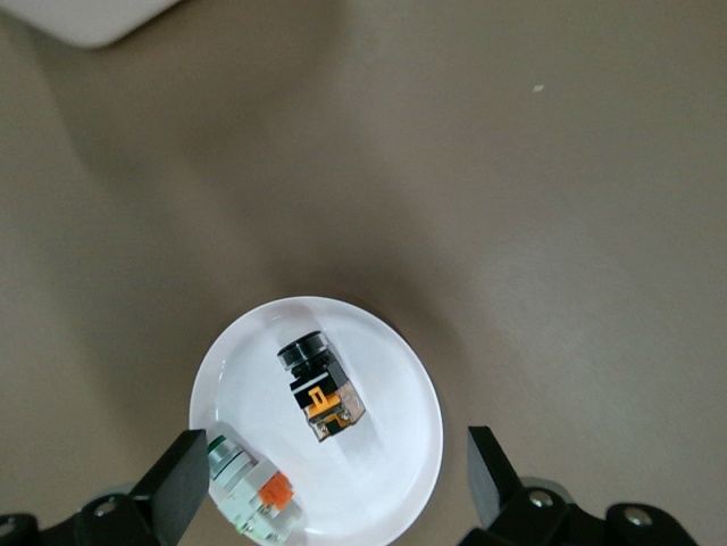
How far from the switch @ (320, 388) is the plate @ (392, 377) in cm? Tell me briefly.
Straight-line distance, the plate @ (392, 377) to the switch @ (320, 388): 5.2 centimeters.
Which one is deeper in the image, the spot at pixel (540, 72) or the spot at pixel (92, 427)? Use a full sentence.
Between the spot at pixel (92, 427) and the spot at pixel (540, 72), the greater distance from the camera belongs to the spot at pixel (92, 427).
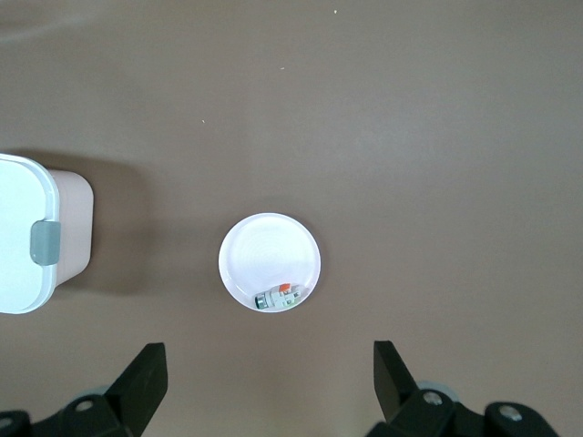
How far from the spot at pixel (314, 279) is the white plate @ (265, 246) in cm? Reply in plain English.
Straight-line distance, the white plate @ (265, 246) to the spot at pixel (314, 279): 10.9 centimeters.
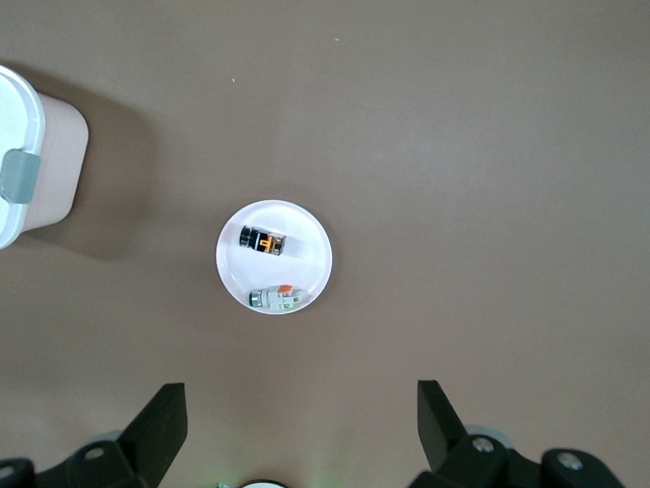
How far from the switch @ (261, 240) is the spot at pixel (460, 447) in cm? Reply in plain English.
Straight-line distance, the spot at pixel (460, 447) to the switch @ (261, 240): 51.9 centimeters.
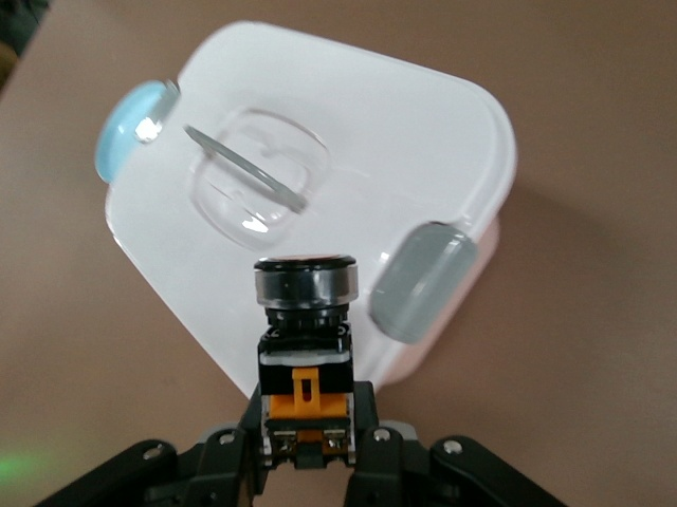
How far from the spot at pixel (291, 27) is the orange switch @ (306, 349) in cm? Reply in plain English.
Straight-line distance, the orange switch @ (306, 349) to the spot at pixel (291, 27): 57.9 centimeters.
